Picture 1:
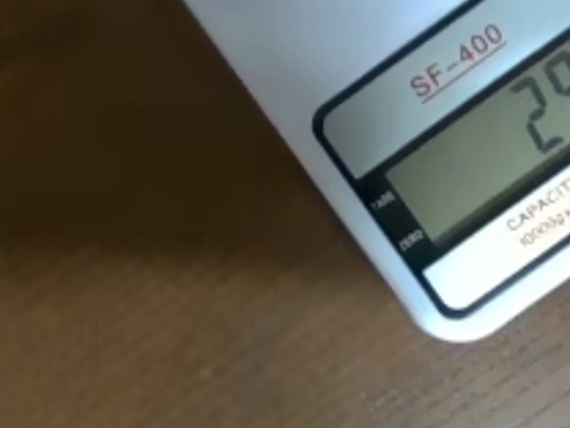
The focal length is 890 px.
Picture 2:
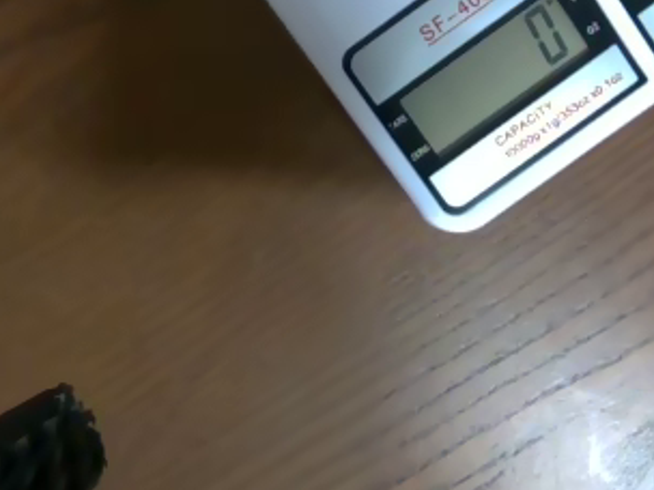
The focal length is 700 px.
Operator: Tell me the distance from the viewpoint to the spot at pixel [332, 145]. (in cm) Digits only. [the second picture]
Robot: 21.3
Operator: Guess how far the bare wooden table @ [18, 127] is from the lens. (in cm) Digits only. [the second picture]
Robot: 22.3
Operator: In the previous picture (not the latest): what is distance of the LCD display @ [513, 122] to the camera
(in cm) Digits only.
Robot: 19.2
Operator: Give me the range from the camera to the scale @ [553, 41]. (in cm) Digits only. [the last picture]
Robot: 18.5
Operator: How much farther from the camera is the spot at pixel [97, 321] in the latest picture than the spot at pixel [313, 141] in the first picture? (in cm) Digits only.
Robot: 3.2
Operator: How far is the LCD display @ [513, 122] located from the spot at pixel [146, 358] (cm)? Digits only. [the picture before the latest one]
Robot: 10.3
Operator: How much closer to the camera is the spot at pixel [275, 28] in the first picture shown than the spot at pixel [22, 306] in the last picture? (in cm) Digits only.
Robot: 3.5
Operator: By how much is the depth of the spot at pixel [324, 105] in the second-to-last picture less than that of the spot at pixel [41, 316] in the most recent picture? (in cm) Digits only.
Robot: 3.5
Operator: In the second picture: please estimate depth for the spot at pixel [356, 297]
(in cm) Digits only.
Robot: 21.7
